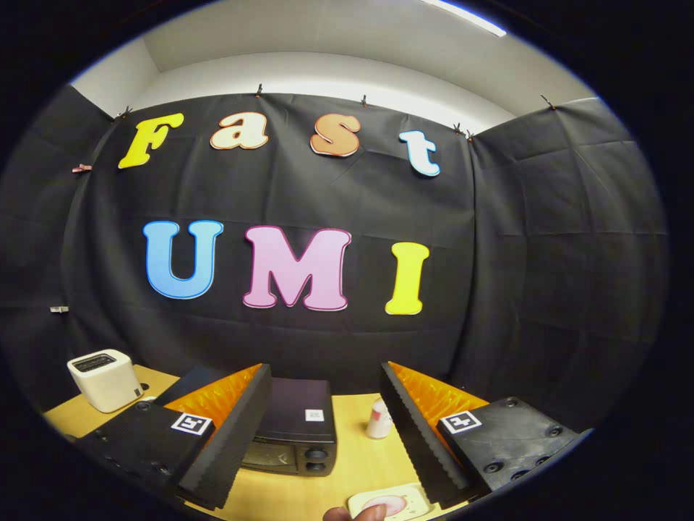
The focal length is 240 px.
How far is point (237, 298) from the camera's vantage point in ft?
2.41

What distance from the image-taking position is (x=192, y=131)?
0.70 metres

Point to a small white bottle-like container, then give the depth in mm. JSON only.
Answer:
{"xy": [379, 420], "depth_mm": 413}

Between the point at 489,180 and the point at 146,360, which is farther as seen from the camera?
the point at 489,180

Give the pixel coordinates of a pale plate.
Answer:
[392,503]

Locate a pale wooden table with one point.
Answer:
(355, 463)

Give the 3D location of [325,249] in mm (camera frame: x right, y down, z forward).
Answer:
(-73, -45, 812)

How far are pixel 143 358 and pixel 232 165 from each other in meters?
0.97

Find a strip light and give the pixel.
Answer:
(463, 15)

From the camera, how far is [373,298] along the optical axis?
842 mm

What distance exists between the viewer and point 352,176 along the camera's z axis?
0.85 metres

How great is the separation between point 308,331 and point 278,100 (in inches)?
43.84

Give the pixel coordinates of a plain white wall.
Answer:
(326, 69)

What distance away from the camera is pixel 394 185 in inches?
34.88

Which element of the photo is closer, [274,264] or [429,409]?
[429,409]

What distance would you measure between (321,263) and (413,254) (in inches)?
13.92

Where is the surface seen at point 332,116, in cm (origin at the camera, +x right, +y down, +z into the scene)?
(-4.3, -71.6, 84.3)

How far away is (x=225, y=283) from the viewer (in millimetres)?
729

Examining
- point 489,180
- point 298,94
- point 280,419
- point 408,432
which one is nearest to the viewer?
point 408,432

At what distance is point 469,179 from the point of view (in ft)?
3.26

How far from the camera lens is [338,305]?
2.667 ft

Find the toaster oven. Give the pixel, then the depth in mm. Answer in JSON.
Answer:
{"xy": [295, 428], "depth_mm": 277}

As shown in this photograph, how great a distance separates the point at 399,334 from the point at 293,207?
669 millimetres
